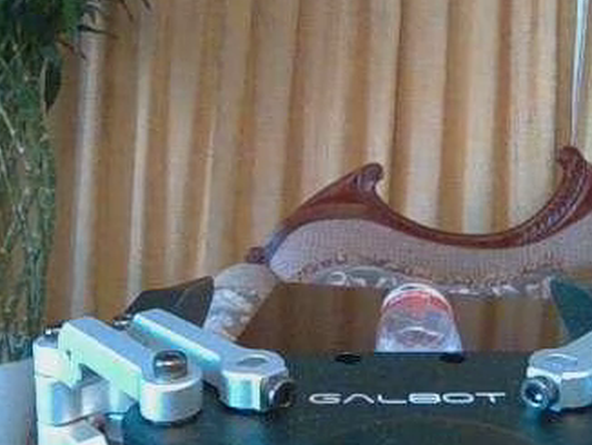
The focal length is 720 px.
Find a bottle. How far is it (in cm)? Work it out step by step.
Position in the image: (414, 324)
Opposite edges: (380, 316), (453, 316)
Apparent size = 453 − 380 = 73 px
Actual size ≈ 5.8 cm
Distance = focal length × actual size ÷ apparent size = 720 × 5.8 ÷ 73 = 57.2 cm
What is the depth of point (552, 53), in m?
2.515
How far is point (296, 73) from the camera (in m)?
2.574
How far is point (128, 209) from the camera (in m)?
2.569
